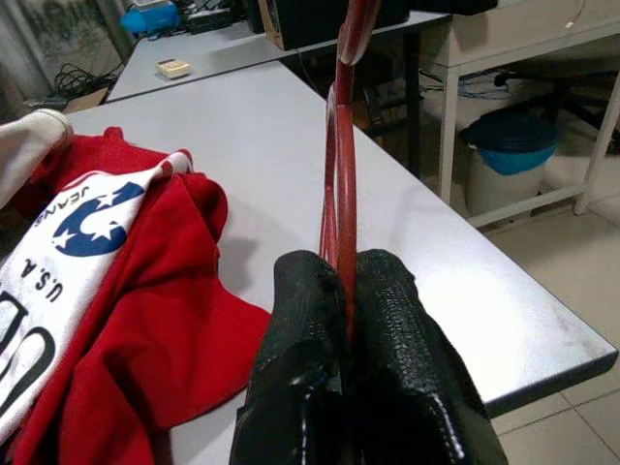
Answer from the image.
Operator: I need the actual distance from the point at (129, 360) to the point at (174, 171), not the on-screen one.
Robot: About 12.2 centimetres, straight-line.
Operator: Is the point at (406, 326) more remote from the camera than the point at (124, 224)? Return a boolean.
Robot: False
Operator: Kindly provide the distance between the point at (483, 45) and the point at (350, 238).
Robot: Close to 101.9 centimetres.
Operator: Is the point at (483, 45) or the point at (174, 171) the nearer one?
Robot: That's the point at (174, 171).
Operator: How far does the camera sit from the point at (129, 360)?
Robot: 15.9 centimetres or so.
